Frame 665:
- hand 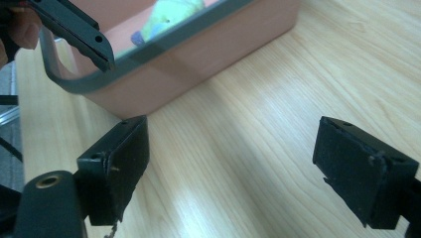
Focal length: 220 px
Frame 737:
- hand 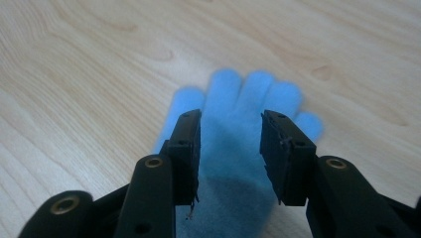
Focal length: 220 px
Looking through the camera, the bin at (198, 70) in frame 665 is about 0.225 metres away.
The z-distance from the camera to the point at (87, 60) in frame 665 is 0.269 metres.
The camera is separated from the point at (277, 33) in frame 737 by 0.165 metres.
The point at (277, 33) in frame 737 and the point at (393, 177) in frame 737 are 0.120 metres apart.
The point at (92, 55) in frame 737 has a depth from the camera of 0.158 metres.
